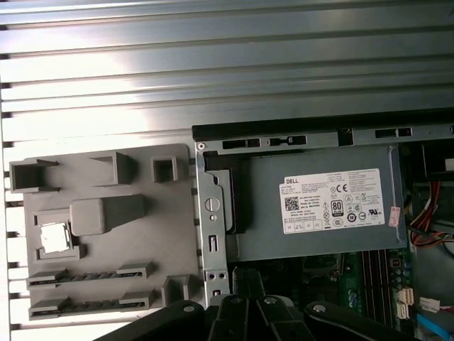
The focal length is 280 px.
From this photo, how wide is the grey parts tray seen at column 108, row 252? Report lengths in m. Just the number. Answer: 0.217
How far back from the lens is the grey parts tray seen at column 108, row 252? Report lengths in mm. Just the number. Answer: 359
